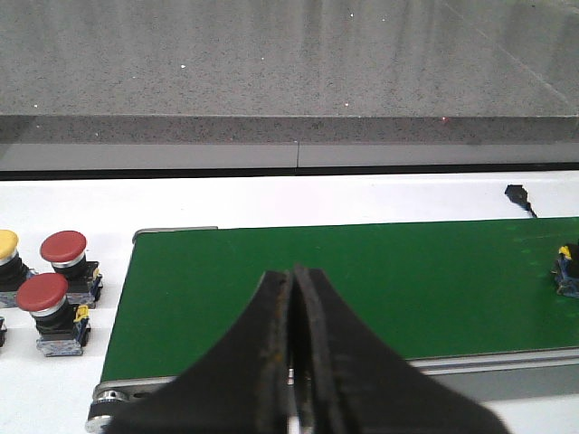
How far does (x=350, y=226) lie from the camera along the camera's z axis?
44.3 cm

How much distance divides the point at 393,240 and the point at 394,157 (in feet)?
0.721

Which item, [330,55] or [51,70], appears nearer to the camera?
[51,70]

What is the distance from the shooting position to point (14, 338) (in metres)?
0.403

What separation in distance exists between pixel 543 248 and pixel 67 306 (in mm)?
434

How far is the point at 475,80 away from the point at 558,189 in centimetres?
19.5

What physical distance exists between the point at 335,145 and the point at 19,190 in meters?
0.410

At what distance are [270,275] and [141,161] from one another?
52.1cm

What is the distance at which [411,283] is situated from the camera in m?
0.390

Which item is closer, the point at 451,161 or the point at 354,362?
the point at 354,362

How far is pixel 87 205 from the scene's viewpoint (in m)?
0.551

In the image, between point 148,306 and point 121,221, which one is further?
point 121,221

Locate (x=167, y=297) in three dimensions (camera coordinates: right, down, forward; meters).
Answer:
(-0.101, 0.082, 0.366)

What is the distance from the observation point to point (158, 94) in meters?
0.583

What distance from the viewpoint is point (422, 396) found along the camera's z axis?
61 mm

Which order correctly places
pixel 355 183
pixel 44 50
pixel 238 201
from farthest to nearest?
1. pixel 44 50
2. pixel 355 183
3. pixel 238 201

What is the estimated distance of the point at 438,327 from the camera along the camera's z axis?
356 millimetres

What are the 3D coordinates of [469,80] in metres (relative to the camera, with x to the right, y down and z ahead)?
(0.269, -0.176, 0.670)

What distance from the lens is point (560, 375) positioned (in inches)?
14.35

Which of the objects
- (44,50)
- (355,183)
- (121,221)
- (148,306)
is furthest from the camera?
(44,50)

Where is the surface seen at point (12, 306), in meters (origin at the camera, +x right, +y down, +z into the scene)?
(-0.267, 0.104, 0.429)

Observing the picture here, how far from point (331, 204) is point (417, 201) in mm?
116

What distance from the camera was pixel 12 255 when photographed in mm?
402
